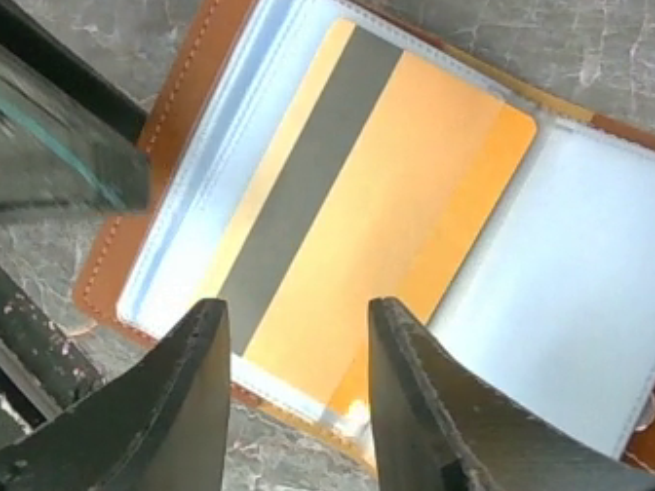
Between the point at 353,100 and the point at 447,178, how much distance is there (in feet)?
0.092

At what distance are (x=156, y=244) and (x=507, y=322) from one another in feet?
0.284

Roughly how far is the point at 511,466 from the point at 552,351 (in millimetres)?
101

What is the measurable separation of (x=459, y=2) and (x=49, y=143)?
111 millimetres

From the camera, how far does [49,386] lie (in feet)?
0.977

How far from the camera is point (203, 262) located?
0.675 ft

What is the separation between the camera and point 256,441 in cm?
24.0

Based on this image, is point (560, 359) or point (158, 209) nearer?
point (560, 359)

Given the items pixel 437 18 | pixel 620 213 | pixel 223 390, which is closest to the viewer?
pixel 223 390

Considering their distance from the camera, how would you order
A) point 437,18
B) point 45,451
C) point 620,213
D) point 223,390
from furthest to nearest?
point 437,18
point 620,213
point 223,390
point 45,451

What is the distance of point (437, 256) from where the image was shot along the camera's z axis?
19.7cm

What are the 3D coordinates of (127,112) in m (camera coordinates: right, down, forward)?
(-0.051, -0.034, 0.214)

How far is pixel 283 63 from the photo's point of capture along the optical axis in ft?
0.639

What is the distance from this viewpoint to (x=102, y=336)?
0.282 m

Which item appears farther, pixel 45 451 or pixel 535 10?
pixel 535 10

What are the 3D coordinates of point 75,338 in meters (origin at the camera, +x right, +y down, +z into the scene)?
(-0.087, 0.032, 0.289)

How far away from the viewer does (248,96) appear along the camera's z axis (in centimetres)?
19.8

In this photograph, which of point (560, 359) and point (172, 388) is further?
point (560, 359)

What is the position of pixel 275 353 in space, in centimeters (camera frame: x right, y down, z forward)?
(-1.3, 2.6, 20.6)

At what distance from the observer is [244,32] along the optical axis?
19.7 cm

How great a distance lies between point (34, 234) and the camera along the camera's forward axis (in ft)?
1.017

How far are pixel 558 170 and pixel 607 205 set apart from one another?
1.5cm

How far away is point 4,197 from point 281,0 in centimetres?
7.7
